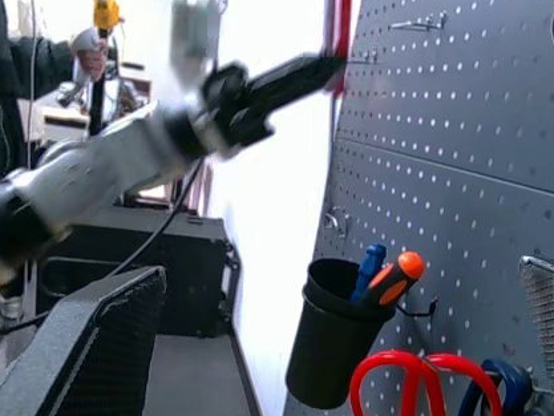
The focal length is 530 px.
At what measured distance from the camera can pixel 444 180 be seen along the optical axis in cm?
45.0

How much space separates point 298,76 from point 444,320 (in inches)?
9.11

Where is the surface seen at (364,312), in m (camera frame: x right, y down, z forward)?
(0.070, 0.084, 0.412)

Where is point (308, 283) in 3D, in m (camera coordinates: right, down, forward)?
(0.027, 0.064, 0.438)

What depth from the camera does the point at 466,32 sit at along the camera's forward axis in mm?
446

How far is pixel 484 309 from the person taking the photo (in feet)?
1.245

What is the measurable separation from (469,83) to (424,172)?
0.091 m

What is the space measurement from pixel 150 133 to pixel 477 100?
256 millimetres

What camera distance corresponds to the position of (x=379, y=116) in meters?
0.605

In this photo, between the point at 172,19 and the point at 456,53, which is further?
the point at 456,53

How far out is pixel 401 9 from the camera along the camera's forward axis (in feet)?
1.908

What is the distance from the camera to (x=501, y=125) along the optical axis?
1.259ft

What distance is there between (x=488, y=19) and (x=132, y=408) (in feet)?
1.401

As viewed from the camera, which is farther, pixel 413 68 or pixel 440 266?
pixel 413 68

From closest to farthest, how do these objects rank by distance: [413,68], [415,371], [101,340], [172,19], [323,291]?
1. [101,340]
2. [415,371]
3. [172,19]
4. [323,291]
5. [413,68]

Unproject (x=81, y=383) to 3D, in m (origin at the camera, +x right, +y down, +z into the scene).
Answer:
(-0.025, 0.023, 0.067)

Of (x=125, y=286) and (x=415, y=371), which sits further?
(x=415, y=371)

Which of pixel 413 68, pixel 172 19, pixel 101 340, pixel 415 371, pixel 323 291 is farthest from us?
pixel 413 68

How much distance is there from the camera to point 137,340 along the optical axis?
0.285 ft

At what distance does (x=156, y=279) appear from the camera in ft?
0.333

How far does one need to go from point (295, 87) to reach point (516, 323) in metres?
0.233

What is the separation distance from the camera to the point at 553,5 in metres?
0.349

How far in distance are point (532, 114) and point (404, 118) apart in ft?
0.632
